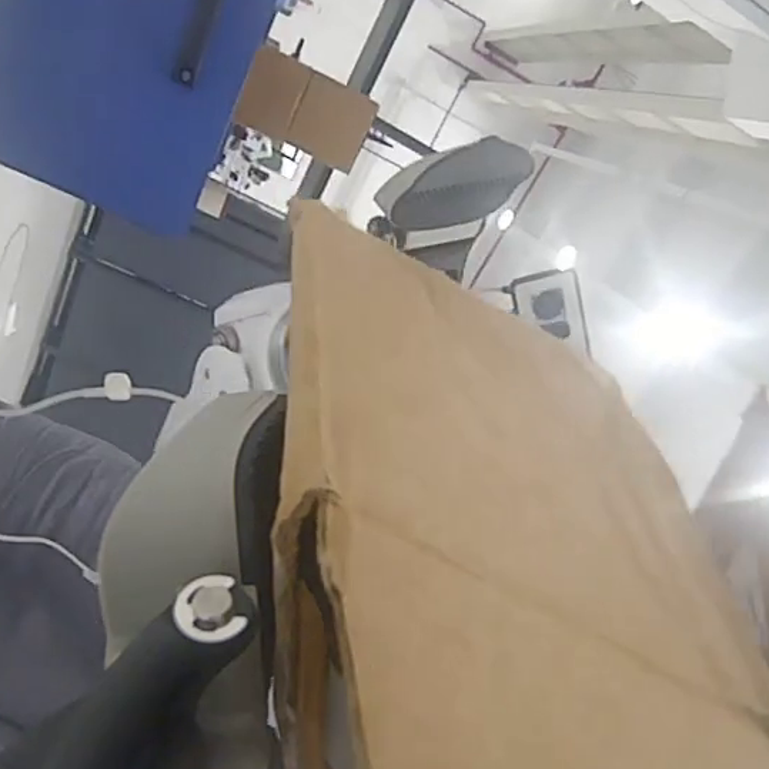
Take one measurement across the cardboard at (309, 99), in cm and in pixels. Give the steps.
Physical span: about 7.8 cm
Opposite edges: (289, 144), (321, 74)
Span in the image = sqrt((321 - 289)^2 + (144 - 74)^2) = 77 px
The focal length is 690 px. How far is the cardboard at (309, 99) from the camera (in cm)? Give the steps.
Depth = focal length * physical span / span in the image = 690 * 7.8 / 77 = 69.9 cm
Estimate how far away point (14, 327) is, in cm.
423.3
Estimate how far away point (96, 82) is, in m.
0.590
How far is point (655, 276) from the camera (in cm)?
617.4
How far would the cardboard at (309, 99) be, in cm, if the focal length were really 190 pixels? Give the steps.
Depth = focal length * physical span / span in the image = 190 * 7.8 / 77 = 19.2 cm
